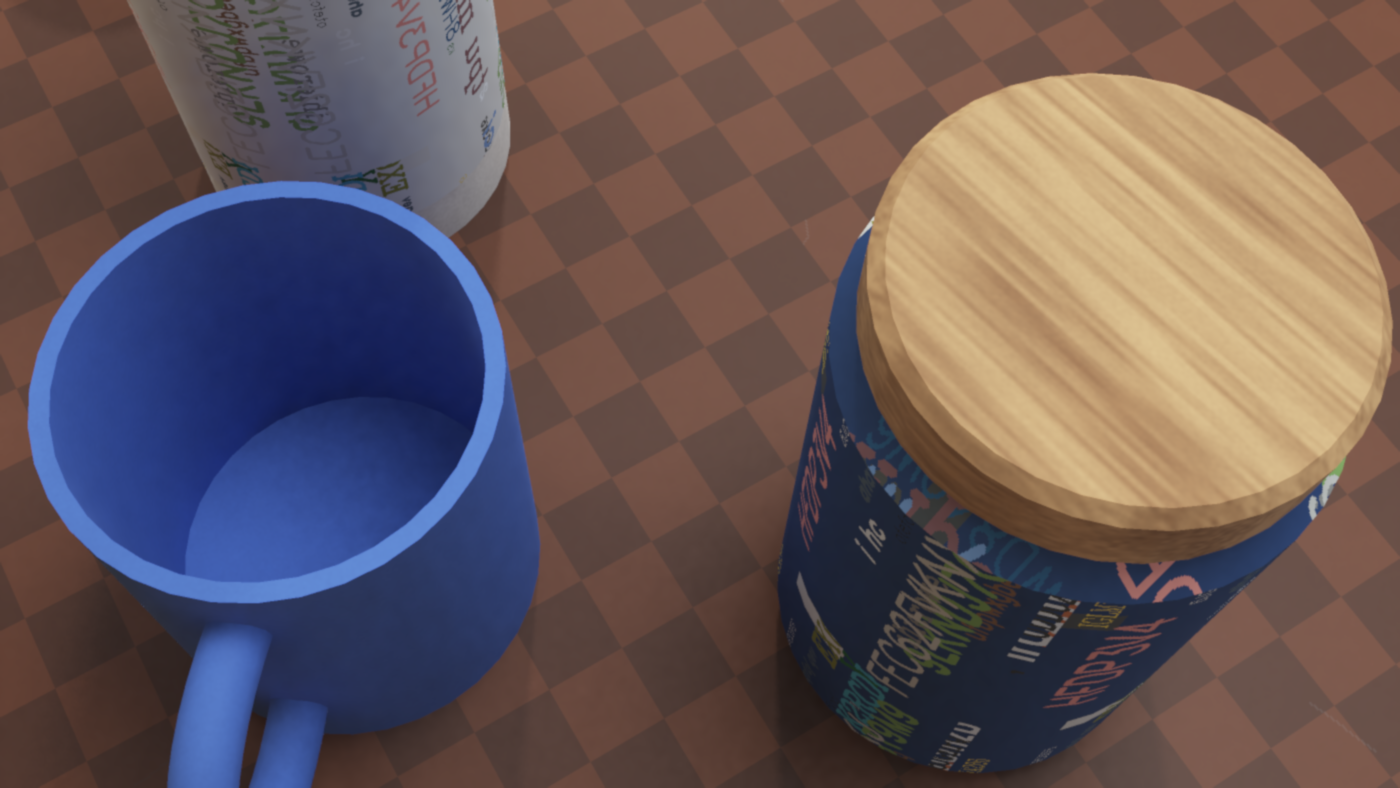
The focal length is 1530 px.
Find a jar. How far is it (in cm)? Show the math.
Pixel: (1069, 411)
Endpoints: (833, 304), (1283, 551)
Size in pixels = √((1283 − 833)² + (551 − 304)²) = 513 px
Actual size ≈ 6.5 cm
Distance = focal length × actual size ÷ size in pixels = 1530 × 6.5 ÷ 513 = 19.4 cm
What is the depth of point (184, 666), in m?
0.286
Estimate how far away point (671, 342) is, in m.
0.318
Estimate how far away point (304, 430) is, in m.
0.303
